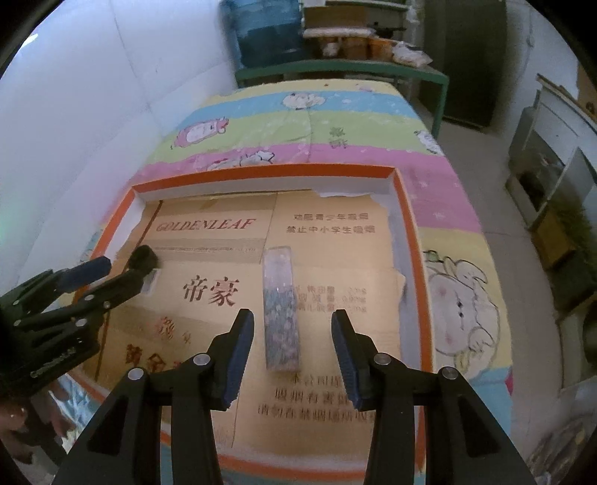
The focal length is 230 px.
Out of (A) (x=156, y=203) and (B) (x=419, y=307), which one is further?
(A) (x=156, y=203)

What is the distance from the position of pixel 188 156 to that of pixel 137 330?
263 millimetres

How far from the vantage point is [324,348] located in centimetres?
13.9

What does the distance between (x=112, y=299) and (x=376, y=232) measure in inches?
7.96

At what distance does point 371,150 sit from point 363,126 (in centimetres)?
7.3

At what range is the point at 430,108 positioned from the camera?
1407mm

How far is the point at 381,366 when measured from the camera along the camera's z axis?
73 millimetres

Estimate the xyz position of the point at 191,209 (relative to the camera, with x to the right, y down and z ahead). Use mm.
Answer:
(-111, -50, 228)

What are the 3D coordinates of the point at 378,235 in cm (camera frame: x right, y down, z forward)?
(6.9, -1.6, 17.9)

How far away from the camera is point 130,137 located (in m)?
0.30

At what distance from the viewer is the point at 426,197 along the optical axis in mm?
203

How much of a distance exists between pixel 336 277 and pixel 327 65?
820 mm

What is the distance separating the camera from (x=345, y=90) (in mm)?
397

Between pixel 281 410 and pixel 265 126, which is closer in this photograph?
pixel 281 410

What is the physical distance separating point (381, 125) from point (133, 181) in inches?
16.07

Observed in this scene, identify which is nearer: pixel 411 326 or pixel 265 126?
pixel 411 326

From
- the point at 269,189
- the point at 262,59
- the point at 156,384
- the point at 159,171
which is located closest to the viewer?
the point at 156,384

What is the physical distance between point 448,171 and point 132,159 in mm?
506

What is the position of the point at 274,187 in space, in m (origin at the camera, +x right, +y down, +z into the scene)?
(-0.019, -0.067, 0.218)

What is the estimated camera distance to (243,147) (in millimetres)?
288

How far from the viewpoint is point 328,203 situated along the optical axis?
205 millimetres

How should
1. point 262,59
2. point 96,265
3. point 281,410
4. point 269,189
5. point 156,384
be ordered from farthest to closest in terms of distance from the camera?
point 262,59 → point 269,189 → point 96,265 → point 281,410 → point 156,384

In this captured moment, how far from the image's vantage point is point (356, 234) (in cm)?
18.2
